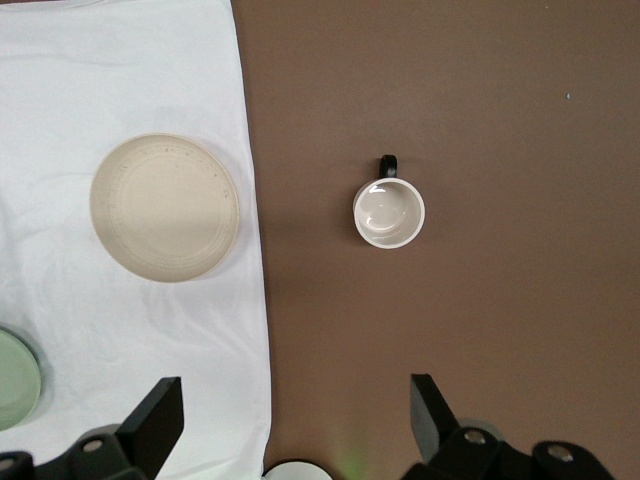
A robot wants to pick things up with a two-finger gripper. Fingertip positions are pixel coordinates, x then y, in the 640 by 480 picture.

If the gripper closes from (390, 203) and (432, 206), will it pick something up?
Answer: Yes

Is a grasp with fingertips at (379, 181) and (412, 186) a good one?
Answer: No

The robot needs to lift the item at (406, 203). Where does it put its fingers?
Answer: [[390, 195], [407, 175]]

